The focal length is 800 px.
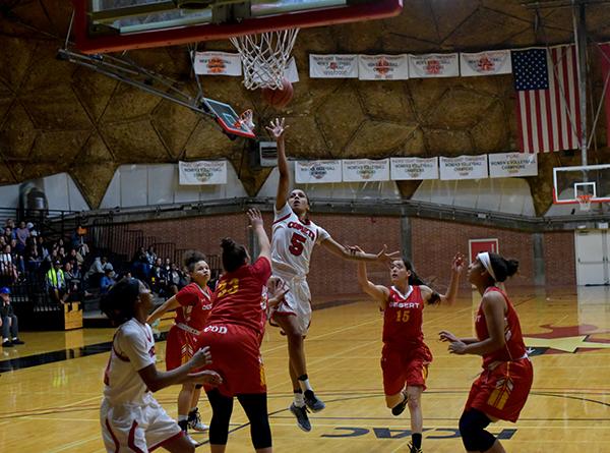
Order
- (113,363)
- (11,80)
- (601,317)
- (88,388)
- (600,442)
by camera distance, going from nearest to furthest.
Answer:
(113,363), (600,442), (88,388), (601,317), (11,80)

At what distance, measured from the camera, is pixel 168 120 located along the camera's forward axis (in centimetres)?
2978

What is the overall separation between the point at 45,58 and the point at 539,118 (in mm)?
17893

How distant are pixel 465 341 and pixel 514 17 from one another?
26.8 m

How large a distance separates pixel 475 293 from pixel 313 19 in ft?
77.2

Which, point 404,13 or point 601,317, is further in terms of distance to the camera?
point 404,13

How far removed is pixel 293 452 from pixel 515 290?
23274 mm

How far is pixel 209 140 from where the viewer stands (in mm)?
30031

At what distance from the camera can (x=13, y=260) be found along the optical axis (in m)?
21.8

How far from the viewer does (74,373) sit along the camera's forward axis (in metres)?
12.8

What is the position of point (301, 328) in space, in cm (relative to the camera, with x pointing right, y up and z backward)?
(-3, -94, -739)

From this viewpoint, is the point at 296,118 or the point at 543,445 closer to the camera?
the point at 543,445

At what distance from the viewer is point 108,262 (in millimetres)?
25984

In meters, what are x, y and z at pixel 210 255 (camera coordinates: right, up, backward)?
(-3.48, -1.05, -29.70)

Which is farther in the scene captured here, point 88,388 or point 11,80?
point 11,80

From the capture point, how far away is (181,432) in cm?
513

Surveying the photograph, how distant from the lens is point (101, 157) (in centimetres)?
2961

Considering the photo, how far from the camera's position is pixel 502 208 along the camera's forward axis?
102ft

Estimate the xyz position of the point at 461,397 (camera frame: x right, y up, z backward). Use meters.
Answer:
(1.80, -1.97, -9.25)

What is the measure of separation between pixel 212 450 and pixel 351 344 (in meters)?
9.50

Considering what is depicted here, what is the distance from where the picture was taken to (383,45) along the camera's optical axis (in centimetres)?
3075

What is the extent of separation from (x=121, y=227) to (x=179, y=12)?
23786 mm

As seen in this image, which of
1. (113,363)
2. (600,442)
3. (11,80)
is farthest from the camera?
(11,80)
